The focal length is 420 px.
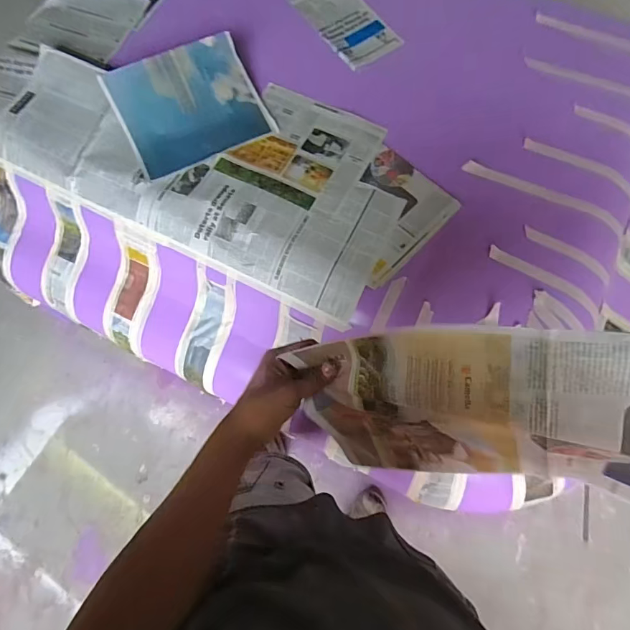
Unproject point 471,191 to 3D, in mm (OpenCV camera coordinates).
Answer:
(321, -255, 874)

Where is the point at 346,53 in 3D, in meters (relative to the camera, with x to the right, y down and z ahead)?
(0.074, -0.617, 1.002)

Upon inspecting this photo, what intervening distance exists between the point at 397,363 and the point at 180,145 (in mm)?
788

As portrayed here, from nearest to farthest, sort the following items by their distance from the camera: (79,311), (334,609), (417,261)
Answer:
(334,609), (417,261), (79,311)

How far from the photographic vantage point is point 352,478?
1.30 m

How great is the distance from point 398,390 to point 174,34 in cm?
109.9

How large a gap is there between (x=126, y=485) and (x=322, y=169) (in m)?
1.08

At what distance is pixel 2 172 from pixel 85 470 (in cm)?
87.2

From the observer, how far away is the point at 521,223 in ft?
2.78

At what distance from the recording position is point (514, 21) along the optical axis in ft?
3.40

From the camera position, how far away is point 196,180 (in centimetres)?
92.6

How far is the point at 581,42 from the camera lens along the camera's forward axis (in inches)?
38.14

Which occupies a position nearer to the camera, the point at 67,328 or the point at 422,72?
the point at 422,72

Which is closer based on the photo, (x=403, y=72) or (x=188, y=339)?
(x=188, y=339)

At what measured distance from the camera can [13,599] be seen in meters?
1.20

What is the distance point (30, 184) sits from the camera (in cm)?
102.0

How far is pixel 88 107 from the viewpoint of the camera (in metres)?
0.98

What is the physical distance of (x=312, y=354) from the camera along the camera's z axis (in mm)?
463

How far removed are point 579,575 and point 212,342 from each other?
1185mm

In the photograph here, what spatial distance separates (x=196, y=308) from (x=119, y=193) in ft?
0.99

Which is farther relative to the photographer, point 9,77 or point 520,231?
point 9,77

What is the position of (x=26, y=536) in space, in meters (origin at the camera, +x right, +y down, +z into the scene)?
(-0.843, 0.648, 1.243)

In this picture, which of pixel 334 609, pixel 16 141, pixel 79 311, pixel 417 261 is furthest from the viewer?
pixel 79 311
